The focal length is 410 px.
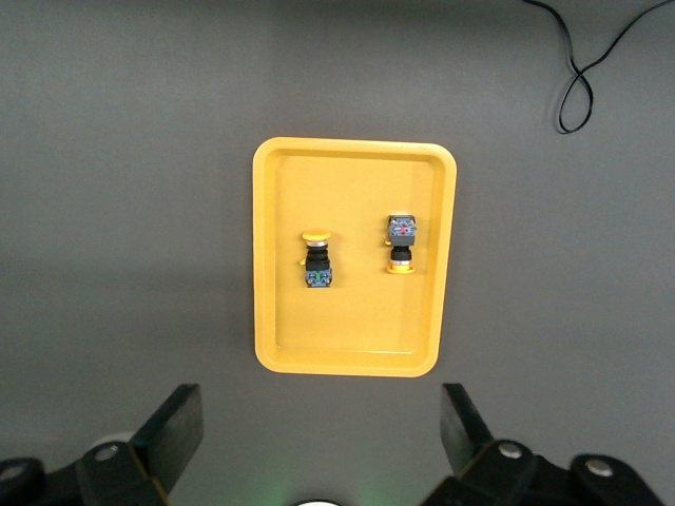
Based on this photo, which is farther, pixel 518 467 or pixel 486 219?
pixel 486 219

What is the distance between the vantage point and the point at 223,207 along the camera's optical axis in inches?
22.55

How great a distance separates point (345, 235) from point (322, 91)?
7.70 inches

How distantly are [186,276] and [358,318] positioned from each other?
0.261 meters

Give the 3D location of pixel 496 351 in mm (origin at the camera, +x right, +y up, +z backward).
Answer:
(237, -148, -619)

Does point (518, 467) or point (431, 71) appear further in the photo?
point (431, 71)

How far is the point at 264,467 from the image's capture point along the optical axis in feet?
2.207

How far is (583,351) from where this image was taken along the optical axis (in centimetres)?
61.7

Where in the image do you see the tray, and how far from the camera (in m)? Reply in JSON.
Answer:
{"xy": [353, 317], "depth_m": 0.609}

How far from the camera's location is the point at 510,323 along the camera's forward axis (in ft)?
1.996

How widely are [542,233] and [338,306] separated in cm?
31.0

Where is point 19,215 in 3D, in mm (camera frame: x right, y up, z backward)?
(-460, 56, -579)

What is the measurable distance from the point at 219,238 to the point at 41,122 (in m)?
0.283

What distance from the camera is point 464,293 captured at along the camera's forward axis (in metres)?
0.598

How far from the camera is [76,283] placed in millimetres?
601

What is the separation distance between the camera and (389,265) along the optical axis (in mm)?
571

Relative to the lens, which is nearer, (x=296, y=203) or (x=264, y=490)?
(x=296, y=203)

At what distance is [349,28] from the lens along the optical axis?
51.7 cm
